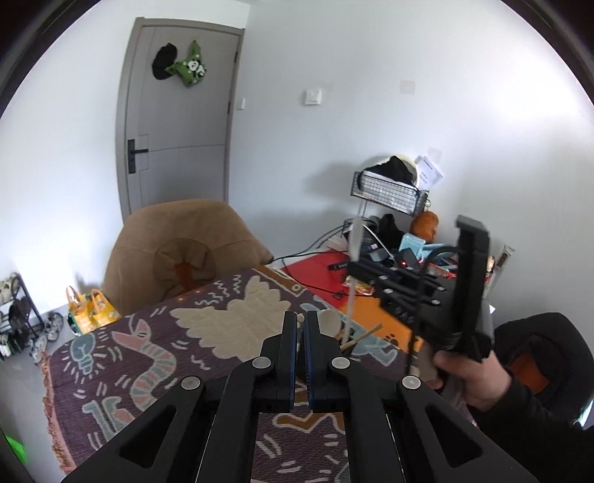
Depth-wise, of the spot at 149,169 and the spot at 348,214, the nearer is the spot at 348,214.
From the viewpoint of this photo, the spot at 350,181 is 96.7cm away.
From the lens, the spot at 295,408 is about 32.1cm away.
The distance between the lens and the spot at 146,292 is 59.9cm.
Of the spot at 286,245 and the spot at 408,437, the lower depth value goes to the spot at 408,437.
